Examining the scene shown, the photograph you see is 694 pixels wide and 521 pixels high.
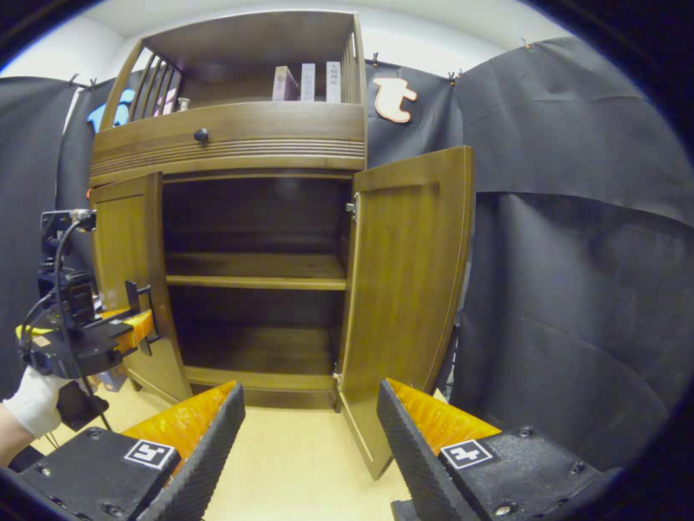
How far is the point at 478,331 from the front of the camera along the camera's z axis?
0.990 m

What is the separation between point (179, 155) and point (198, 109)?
0.104 m

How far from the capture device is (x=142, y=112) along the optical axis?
0.394m

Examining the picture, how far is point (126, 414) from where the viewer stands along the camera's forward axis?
0.374 meters

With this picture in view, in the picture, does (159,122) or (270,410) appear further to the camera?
(270,410)

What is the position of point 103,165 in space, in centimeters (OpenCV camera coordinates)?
(-40.9, -20.6, 29.4)

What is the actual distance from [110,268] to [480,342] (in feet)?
3.942

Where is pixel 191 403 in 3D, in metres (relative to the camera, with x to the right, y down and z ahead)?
(-0.075, 0.080, 0.098)

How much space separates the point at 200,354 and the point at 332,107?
68.1 centimetres

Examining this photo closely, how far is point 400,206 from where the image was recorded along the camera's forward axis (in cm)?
27.8

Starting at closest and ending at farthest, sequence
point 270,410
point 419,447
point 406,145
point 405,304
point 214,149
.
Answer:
point 419,447
point 405,304
point 214,149
point 270,410
point 406,145

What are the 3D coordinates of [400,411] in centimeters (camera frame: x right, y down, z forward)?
(2.8, 8.1, 10.9)

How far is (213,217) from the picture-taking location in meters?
0.660

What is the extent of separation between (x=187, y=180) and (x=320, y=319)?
59.8 centimetres

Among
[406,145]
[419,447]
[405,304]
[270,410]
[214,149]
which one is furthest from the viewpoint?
[406,145]

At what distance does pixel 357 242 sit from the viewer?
0.430 meters

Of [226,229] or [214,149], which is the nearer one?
[214,149]

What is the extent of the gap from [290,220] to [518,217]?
2.499 ft

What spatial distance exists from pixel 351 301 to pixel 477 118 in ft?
3.636

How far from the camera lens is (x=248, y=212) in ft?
2.237

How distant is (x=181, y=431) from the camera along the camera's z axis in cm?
7.3

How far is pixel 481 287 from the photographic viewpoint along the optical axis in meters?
1.006
